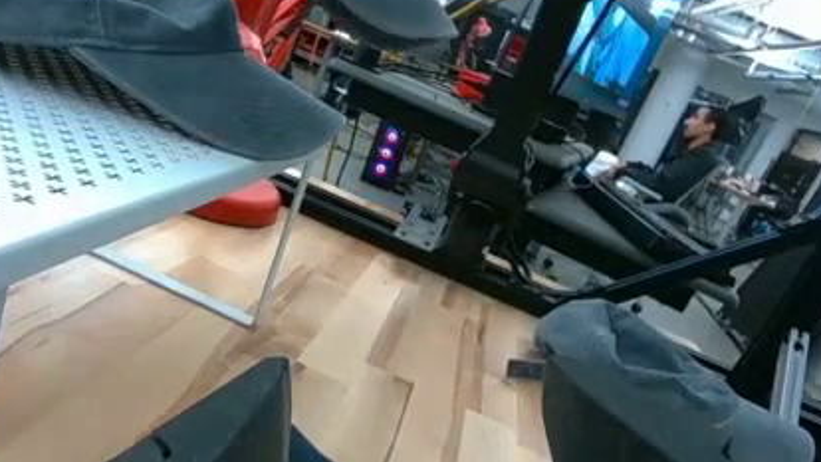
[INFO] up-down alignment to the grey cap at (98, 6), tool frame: Up by 7.1 centimetres.
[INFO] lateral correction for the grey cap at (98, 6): Left.
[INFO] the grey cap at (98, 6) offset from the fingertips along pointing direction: 25.3 centimetres.
